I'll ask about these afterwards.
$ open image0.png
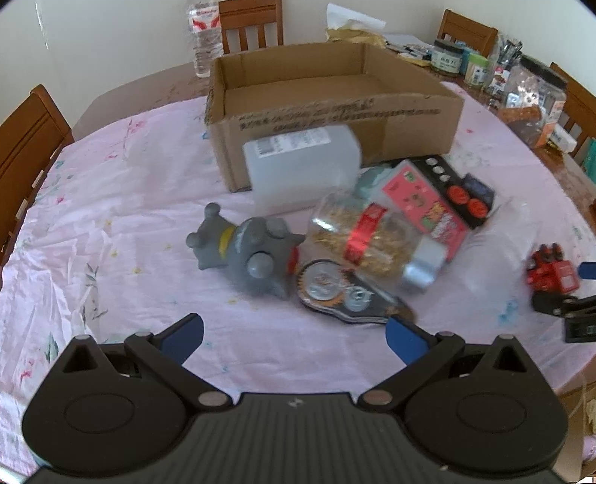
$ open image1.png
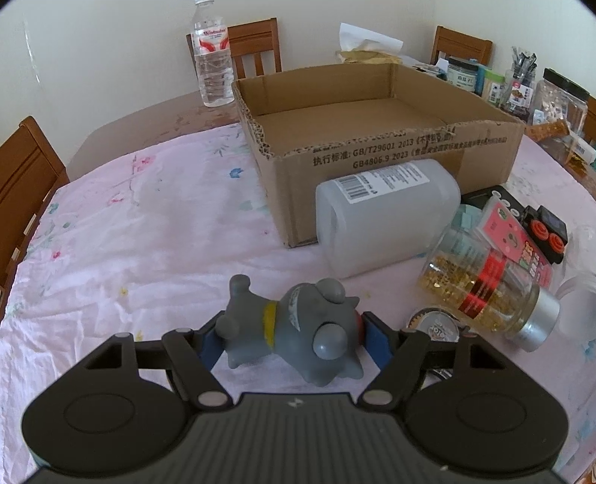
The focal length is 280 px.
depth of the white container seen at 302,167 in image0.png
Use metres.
The camera is 0.198 meters from the white container seen at 302,167 in image0.png.
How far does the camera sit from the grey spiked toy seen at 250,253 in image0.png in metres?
It's roughly 0.172 meters from the lens.
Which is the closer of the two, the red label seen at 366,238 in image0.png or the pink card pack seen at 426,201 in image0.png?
I'd say the red label.
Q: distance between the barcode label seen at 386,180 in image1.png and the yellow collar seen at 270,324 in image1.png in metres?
Looks like 0.100 meters.
